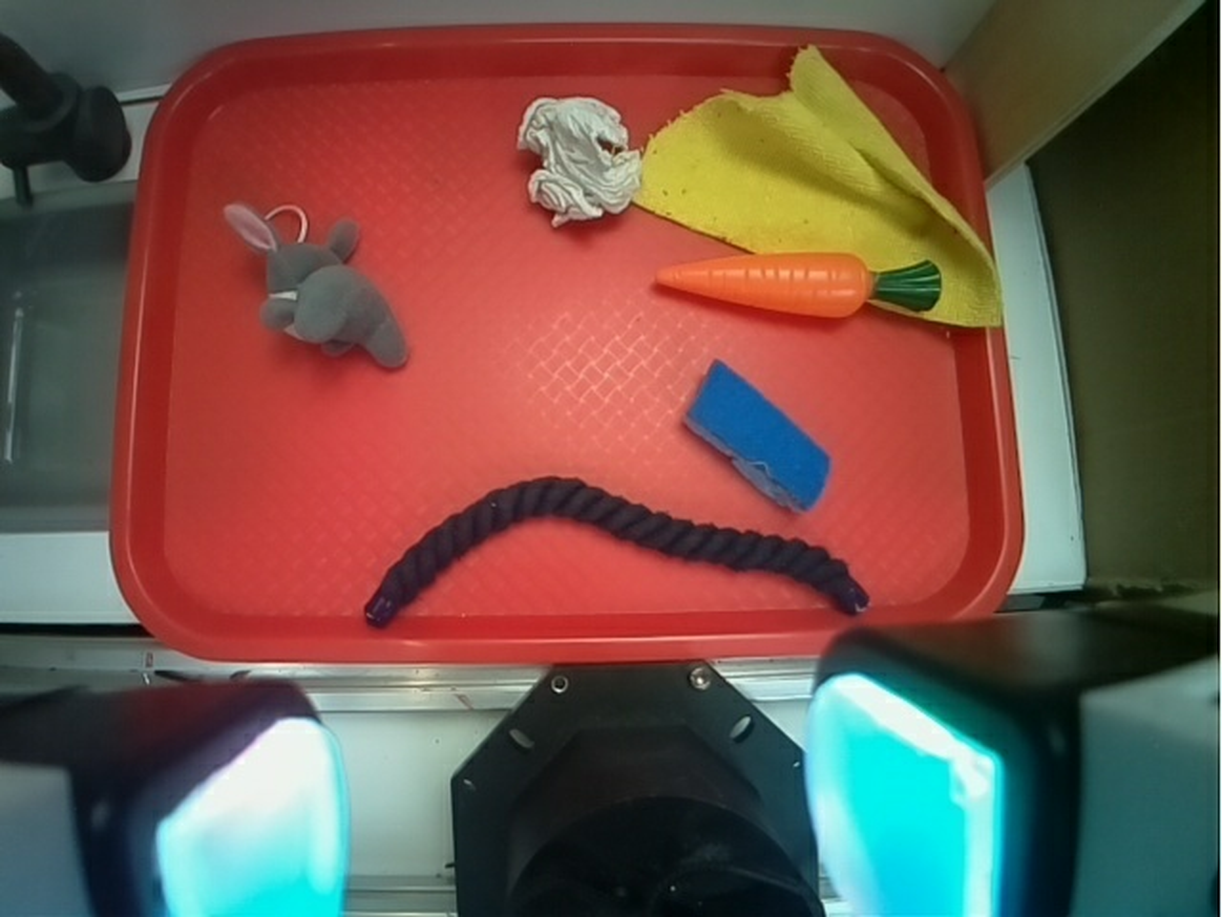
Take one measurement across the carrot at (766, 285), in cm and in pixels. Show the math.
Actual size ≈ 12.6 cm
Opposite edges: (663, 285), (940, 285)
Size in the image = 940 − 663 = 277 px
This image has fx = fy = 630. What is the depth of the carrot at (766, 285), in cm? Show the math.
Distance = focal length × actual size / size in the image = 630 × 12.6 / 277 = 28.7 cm
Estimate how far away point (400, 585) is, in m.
0.276
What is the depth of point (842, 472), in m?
0.295
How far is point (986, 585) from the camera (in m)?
0.276
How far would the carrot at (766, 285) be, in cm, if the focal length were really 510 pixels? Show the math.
Distance = focal length × actual size / size in the image = 510 × 12.6 / 277 = 23.2 cm
